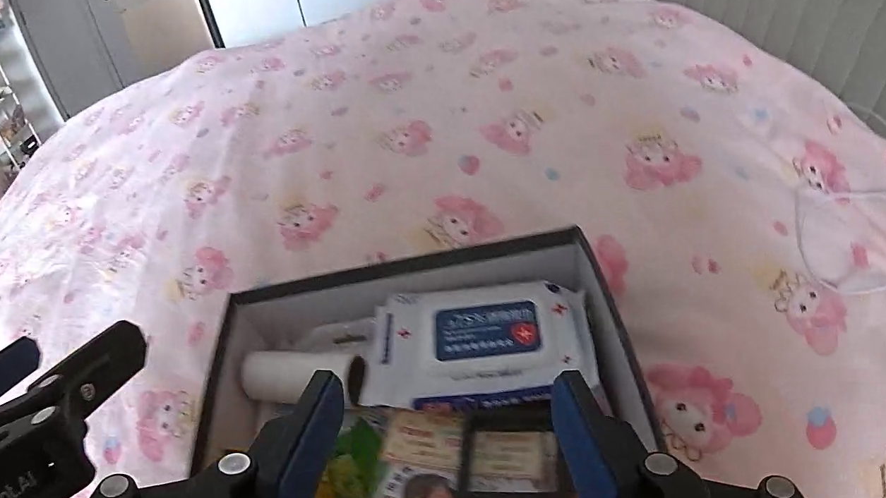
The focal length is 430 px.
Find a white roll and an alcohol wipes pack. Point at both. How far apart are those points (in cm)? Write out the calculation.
White roll: at (273, 376), depth ≈ 31.4 cm
Alcohol wipes pack: at (493, 344), depth ≈ 29.8 cm
Gap in the image plane ≈ 17.1 cm
Depth gap = 31.4 - 29.8 = 1.6 cm
Total distance = sqrt(gap in the image plane^2 + depth gap^2) = sqrt(17.1^2 + 1.6^2) = 17.2 cm
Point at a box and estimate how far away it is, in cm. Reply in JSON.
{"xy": [261, 319], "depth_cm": 35.7}
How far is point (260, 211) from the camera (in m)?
0.546
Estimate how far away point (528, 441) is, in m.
0.271
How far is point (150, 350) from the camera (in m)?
0.411
